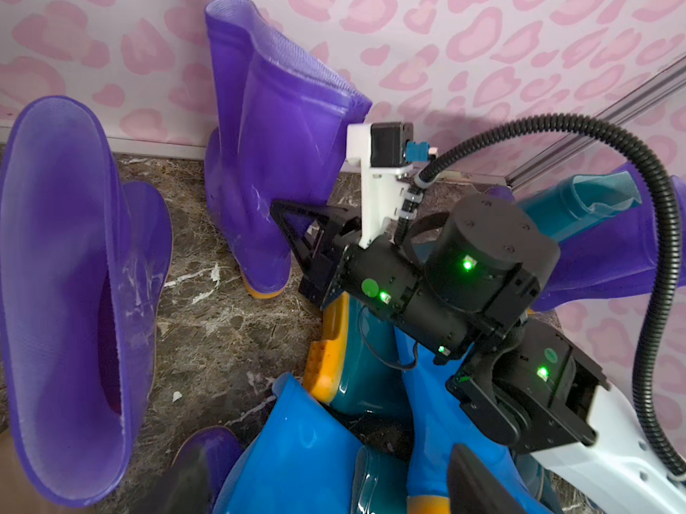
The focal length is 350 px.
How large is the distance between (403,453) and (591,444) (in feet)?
0.969

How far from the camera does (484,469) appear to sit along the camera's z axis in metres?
0.082

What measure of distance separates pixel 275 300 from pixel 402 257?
238mm

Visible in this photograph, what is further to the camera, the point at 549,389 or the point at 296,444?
the point at 296,444

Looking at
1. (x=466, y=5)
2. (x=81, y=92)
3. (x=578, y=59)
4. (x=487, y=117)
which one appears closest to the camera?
(x=81, y=92)

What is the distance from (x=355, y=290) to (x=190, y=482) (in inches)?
8.87

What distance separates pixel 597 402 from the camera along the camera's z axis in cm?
25.8

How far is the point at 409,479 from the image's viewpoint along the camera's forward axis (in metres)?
0.349

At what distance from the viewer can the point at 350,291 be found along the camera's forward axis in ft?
0.996

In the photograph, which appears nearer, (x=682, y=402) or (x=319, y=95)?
(x=319, y=95)

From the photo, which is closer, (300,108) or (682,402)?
(300,108)

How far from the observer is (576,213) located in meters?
0.386

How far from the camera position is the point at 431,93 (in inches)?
21.56

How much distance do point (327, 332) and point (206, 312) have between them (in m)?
0.155

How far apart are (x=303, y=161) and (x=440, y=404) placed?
0.283 metres

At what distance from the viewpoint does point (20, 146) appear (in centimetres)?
15.3

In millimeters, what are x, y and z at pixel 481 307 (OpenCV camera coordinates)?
(92, 32, 242)

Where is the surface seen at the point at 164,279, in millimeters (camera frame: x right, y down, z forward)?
(-207, 24, 400)

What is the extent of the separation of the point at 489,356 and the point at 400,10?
36.4 centimetres

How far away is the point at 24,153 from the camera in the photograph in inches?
6.15

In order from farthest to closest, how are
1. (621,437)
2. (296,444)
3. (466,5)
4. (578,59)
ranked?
(578,59) > (466,5) > (296,444) > (621,437)

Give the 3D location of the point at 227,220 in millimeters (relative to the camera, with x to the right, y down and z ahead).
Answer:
(-125, -36, 374)

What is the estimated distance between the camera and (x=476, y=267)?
8.67 inches
